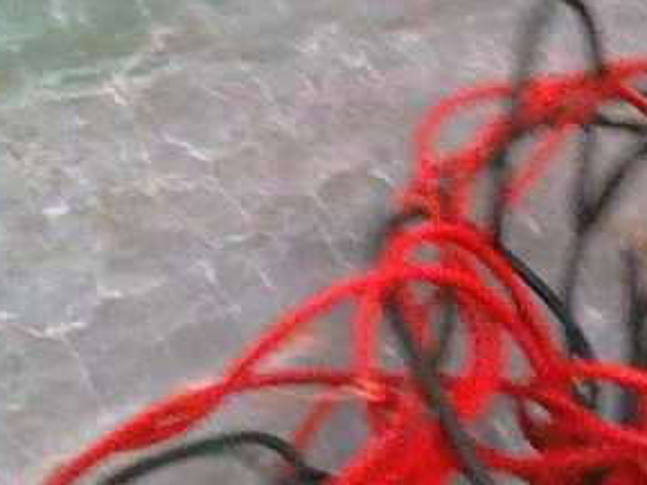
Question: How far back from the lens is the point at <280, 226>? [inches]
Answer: approx. 9.7 in

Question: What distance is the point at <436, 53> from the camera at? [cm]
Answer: approx. 28.3 cm

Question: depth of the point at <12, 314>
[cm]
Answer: approx. 22.2 cm

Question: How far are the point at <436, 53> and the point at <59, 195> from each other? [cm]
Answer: approx. 12.0 cm

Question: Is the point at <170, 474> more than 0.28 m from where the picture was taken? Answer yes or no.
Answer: no

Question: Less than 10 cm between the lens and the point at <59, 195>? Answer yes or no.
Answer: no

